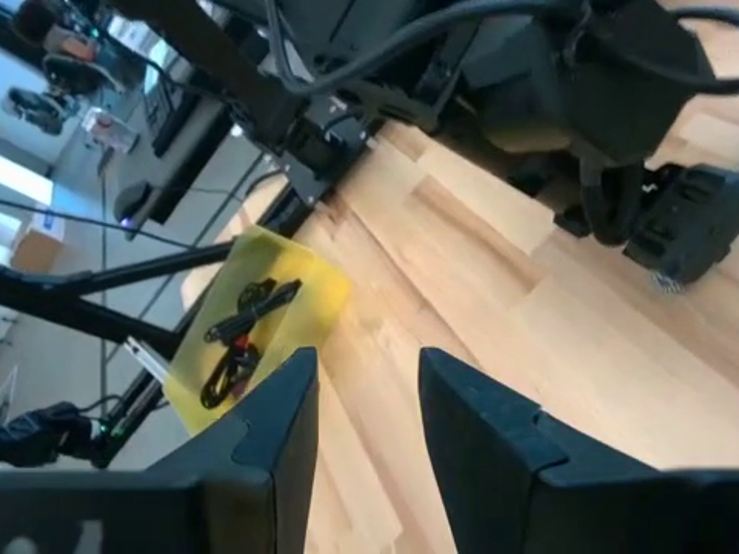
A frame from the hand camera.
**Along the viewing direction, how far away is the point at [285, 176]?**
72.8 cm

**Which is closer: the point at [404, 236], the point at [434, 63]?**
the point at [434, 63]

**Tell me the distance from the camera to the point at [582, 222].**
30.9 cm

**Let me know whether the point at [151, 174] is farther from the camera than 300 cm.**
nope

